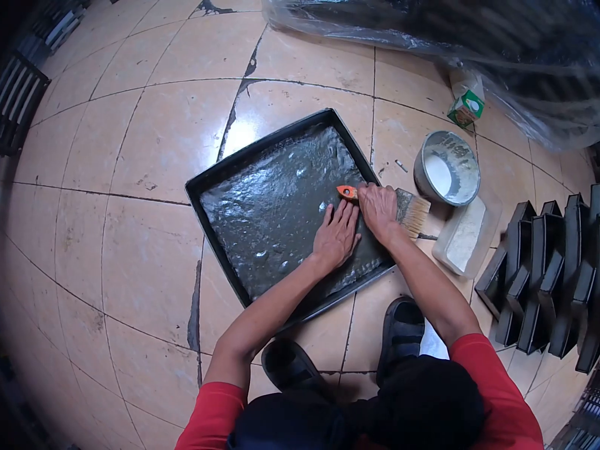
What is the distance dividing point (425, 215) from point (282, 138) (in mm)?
392

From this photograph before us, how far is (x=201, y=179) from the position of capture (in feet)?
1.692

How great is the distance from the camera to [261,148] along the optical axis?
551 millimetres

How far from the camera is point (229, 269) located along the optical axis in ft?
1.659

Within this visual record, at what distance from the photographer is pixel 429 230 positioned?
1.856ft

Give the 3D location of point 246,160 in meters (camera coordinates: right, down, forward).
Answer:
(-0.136, -0.162, 0.553)

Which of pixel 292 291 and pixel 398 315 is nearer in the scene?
pixel 292 291

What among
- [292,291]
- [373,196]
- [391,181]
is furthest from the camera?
[391,181]

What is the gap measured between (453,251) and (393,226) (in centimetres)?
27.7

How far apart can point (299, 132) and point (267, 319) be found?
44.9 cm

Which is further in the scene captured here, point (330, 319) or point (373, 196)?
point (330, 319)

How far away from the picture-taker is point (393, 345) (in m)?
0.486

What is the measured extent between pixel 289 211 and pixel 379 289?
307 millimetres

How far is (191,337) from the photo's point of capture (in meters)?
0.546

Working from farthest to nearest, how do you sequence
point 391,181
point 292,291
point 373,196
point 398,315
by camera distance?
point 391,181
point 398,315
point 373,196
point 292,291

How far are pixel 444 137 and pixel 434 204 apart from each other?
19.6cm

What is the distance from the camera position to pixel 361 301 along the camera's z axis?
0.554m

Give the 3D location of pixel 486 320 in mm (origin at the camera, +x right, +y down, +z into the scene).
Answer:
(628, 330, 541)

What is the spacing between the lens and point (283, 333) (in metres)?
0.502

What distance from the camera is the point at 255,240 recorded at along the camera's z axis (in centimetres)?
55.7

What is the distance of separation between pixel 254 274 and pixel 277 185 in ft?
0.737

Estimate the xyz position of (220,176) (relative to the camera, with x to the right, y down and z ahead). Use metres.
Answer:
(-0.202, -0.122, 0.550)

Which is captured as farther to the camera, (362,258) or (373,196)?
(362,258)
